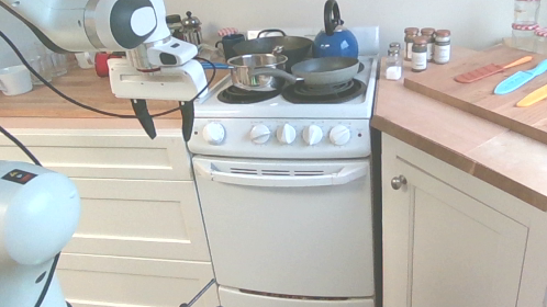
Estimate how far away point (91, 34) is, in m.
0.69
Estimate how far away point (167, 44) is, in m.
0.81
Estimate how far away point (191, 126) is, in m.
0.90
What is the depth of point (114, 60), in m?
0.87
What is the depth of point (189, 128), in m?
0.89
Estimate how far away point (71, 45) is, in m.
0.71
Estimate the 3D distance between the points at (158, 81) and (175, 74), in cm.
4.5
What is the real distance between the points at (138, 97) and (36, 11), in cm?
26.2
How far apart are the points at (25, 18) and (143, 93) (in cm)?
25.2
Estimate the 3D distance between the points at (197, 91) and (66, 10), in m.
0.25
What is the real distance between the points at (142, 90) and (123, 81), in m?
0.04
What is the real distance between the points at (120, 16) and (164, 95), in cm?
21.1
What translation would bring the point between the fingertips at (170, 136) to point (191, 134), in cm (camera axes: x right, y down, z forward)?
4.8, -0.6, -1.4
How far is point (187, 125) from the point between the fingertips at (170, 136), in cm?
6.6
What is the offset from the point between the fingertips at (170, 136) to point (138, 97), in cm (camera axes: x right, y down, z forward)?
-5.3, -8.3, -3.6
